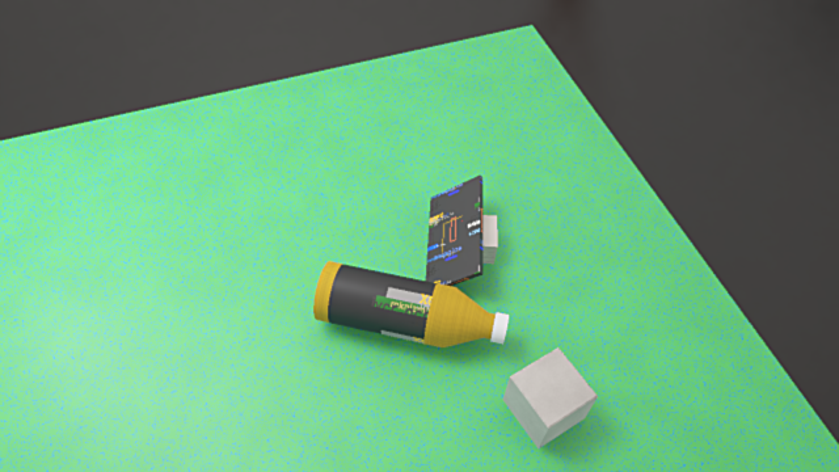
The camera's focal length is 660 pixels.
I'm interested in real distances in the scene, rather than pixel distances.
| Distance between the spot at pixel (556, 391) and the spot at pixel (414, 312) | 15.4 cm |
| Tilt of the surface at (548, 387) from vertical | 90° |
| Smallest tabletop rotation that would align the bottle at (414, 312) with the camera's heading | 78° |
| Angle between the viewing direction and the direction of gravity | 36° |
